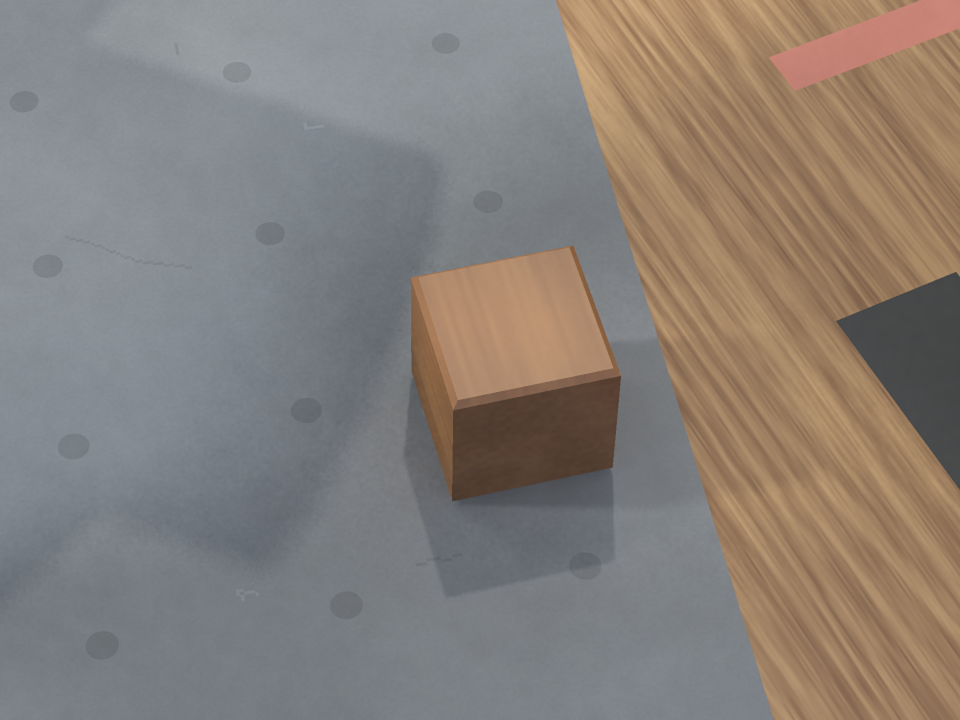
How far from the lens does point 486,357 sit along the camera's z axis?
0.568 m

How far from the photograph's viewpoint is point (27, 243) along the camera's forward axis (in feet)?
2.064

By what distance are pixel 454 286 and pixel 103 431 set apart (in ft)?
0.270

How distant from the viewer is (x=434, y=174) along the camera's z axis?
0.643 meters

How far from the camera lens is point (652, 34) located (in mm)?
671

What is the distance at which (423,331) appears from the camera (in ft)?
1.902

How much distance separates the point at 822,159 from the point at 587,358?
107 mm

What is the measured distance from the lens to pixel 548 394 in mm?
566

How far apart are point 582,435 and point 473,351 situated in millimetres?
30

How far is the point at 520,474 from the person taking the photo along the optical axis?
1.924 ft

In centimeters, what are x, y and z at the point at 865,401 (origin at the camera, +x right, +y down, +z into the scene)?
(8.2, 0.9, 60.7)

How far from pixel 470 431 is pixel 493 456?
0.012 m

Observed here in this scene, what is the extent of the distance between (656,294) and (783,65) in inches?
2.99

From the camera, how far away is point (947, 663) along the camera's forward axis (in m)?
0.568

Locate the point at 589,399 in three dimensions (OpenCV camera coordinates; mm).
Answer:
(22, 8, 571)

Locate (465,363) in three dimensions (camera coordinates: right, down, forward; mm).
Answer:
(-3, 1, 567)

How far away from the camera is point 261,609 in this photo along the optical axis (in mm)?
573

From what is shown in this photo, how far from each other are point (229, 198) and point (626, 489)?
0.117 metres
